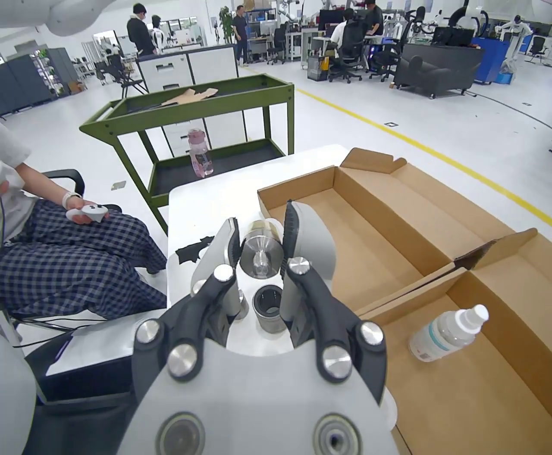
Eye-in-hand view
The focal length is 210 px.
Where in the image can you see a white bottle? -> column 446, row 333
Depth reading at the point at column 425, row 110 (centimetres)? No need to be exact. -> 245 cm
Where in the image do you see a green cart, and how far from the camera (in centimetres)? -> column 194, row 107, 68 cm
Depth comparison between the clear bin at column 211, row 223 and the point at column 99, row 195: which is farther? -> not in view
What's the camera depth reading for the point at column 145, row 214 (centimetres)? No need to be exact. -> 159 cm
